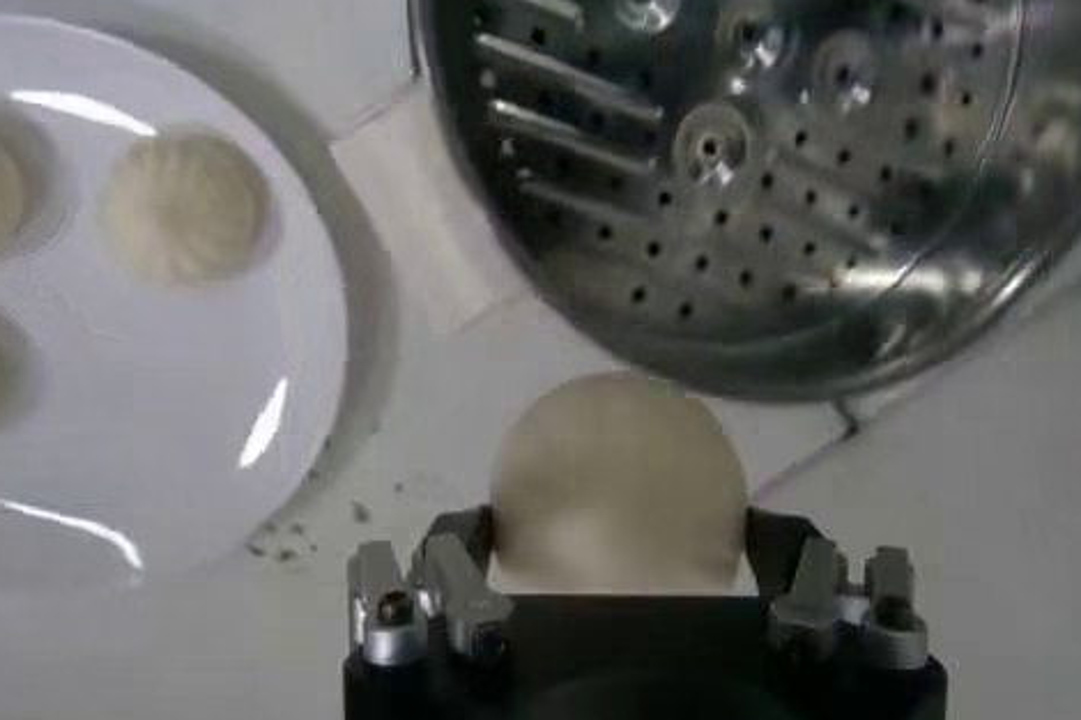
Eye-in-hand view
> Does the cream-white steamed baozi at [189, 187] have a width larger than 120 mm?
nope
